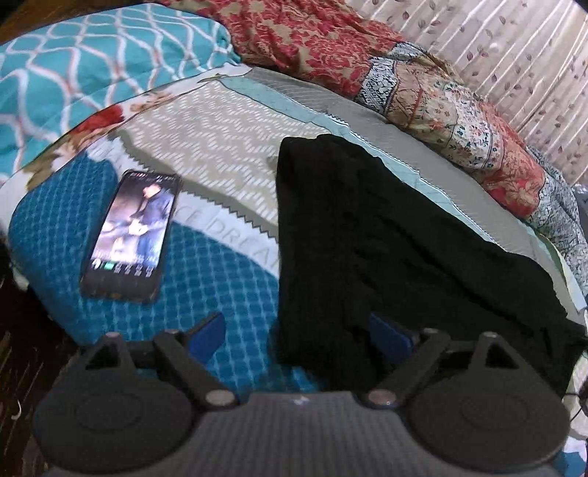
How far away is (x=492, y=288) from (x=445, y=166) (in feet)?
1.268

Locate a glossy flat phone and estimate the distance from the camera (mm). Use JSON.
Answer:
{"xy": [132, 235], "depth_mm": 231}

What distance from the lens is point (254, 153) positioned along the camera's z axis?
0.367 meters

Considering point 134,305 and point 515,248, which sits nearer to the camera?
point 134,305

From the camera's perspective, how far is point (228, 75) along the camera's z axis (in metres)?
0.506

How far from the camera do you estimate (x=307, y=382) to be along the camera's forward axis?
0.213m

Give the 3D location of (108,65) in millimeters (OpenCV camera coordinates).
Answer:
(-310, -303, 278)

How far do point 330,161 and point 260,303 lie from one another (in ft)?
0.679

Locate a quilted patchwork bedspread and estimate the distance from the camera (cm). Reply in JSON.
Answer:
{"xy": [206, 139], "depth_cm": 34.9}

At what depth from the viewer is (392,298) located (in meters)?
0.279

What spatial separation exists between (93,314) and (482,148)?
85.9 centimetres

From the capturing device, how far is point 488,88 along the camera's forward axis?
92.0cm

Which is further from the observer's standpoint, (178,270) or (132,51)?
(132,51)

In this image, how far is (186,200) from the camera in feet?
0.922

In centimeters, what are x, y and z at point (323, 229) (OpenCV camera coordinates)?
(2.4, -2.5, 28.5)

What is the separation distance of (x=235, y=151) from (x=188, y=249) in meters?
0.175

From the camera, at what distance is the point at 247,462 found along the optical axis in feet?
0.131

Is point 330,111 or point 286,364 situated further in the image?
point 330,111

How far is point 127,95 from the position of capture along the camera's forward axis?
33.5 centimetres
